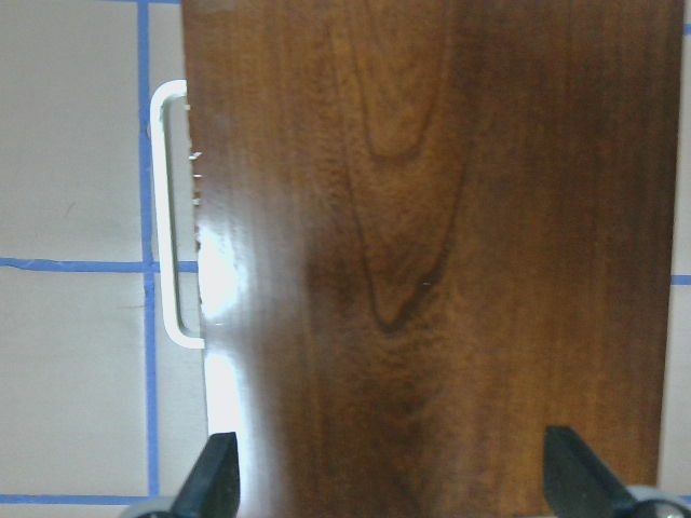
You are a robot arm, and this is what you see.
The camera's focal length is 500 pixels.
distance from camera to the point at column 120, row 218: 16.1in
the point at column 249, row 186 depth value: 9.2in
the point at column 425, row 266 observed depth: 9.5in
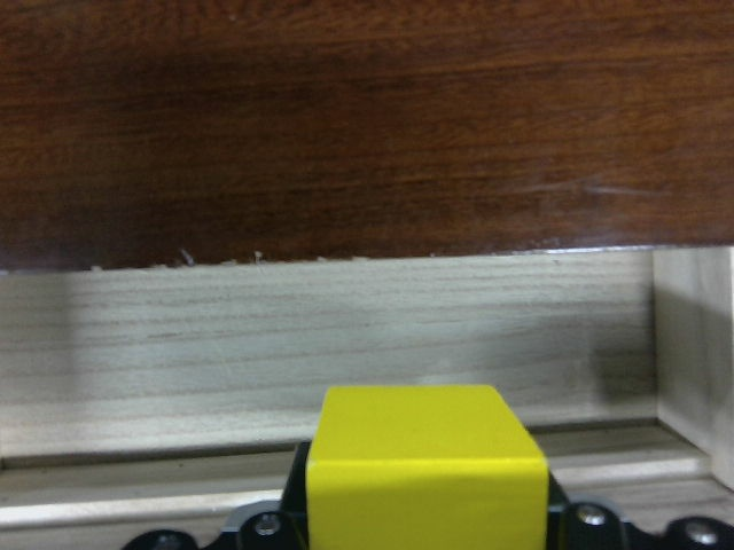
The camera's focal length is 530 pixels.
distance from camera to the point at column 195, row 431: 9.5in
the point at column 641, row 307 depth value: 9.8in
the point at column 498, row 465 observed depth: 4.3in
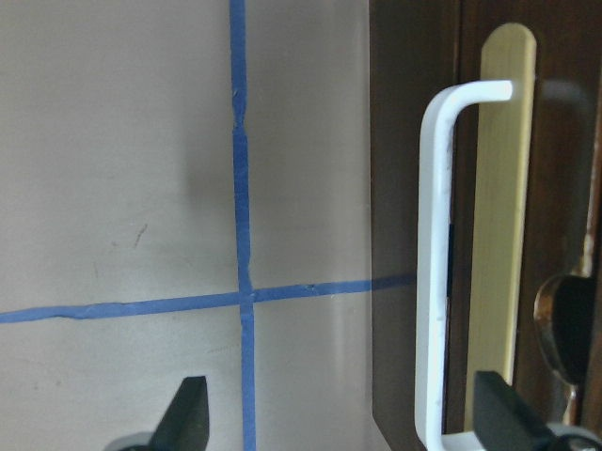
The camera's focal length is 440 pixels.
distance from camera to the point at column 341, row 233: 13.2in
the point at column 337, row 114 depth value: 12.4in
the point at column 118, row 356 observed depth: 12.4in
